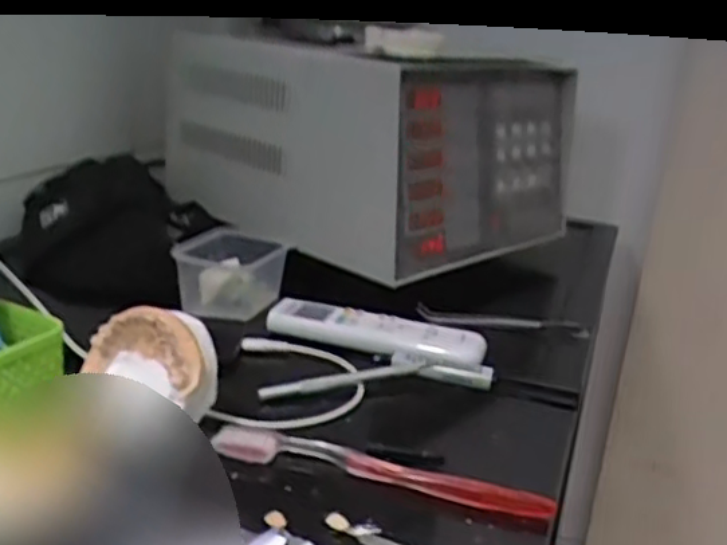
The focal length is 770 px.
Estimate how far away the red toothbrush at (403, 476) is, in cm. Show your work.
Opposite edges: (212, 437), (558, 507)
True size parallel to the image plane ≈ 19.6 cm
Size in pixels = √((558 - 212)² + (507 - 437)²) = 353 px
Depth = focal length · true size / size in pixels = 770 · 19.6 / 353 = 42.8 cm
